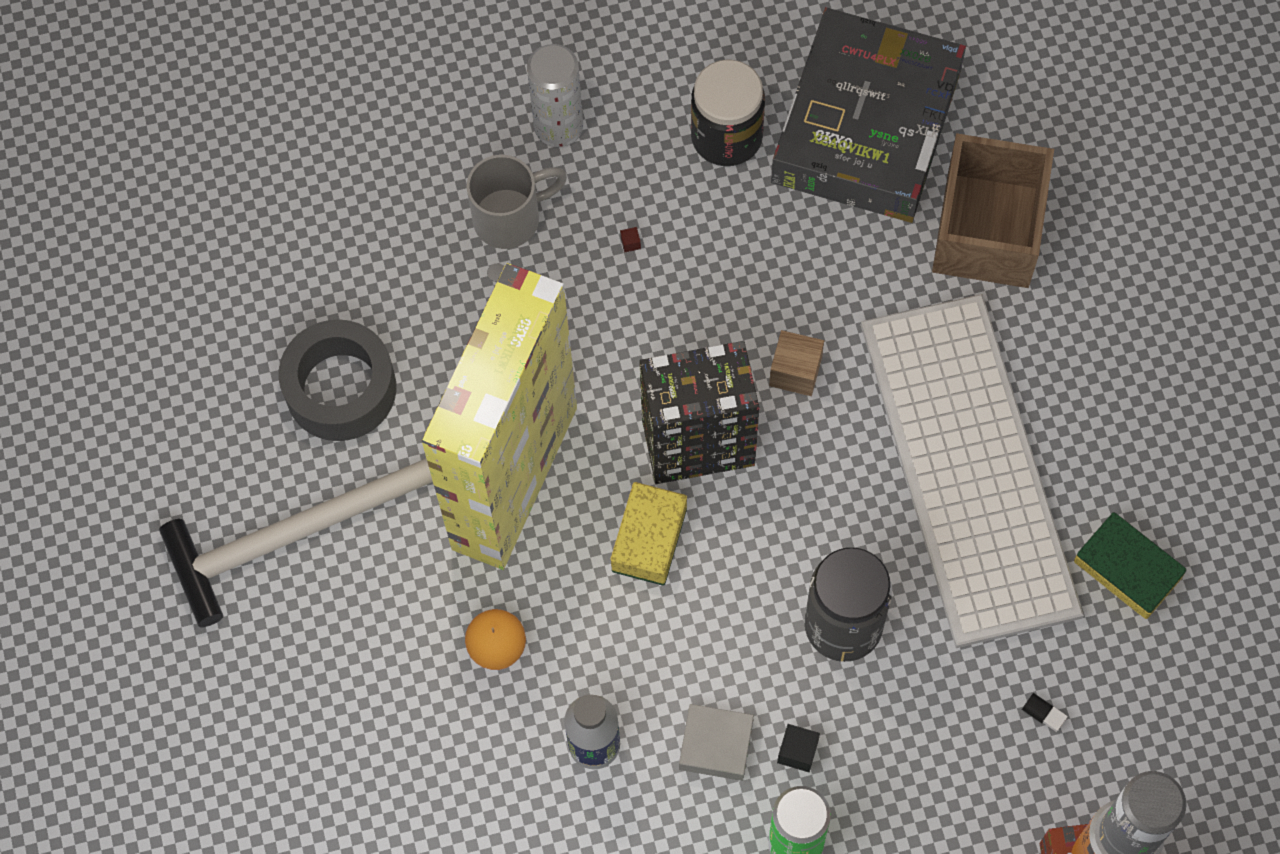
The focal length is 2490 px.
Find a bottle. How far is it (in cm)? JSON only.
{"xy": [592, 731], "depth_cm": 232.0}
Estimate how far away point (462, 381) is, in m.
2.235
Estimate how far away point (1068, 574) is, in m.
2.468
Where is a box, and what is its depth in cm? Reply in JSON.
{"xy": [503, 416], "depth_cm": 222.9}
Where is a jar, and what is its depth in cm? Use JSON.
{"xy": [847, 604], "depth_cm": 233.1}
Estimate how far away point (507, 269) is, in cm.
227.4
